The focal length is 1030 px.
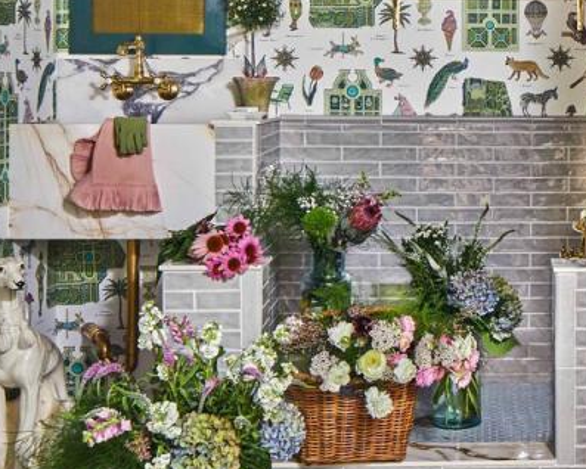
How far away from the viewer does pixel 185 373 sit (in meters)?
2.71

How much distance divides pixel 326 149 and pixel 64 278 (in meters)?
1.11

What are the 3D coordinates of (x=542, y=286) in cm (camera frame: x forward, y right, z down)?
(400, 98, 21)

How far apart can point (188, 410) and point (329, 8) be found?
1855 millimetres

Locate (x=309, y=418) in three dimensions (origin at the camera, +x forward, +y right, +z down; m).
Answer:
(3.07, 0.05, 0.53)

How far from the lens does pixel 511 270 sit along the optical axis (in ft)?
13.1

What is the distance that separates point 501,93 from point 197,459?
6.56 feet

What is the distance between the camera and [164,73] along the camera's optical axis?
3971 millimetres

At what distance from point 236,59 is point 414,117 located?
72 centimetres

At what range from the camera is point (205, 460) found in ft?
8.40

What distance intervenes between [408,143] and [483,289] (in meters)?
0.99

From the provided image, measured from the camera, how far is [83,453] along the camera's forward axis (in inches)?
109

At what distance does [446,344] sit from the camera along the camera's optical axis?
10.1 ft

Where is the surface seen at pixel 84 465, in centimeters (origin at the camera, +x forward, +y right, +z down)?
(275, -52, 58)

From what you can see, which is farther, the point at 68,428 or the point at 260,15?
the point at 260,15

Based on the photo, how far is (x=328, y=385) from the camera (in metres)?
3.01

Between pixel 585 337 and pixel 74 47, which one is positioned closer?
pixel 585 337

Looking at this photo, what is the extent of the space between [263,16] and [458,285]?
1.34 metres

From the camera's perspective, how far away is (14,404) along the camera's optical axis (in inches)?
139

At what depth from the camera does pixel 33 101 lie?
3.90 m
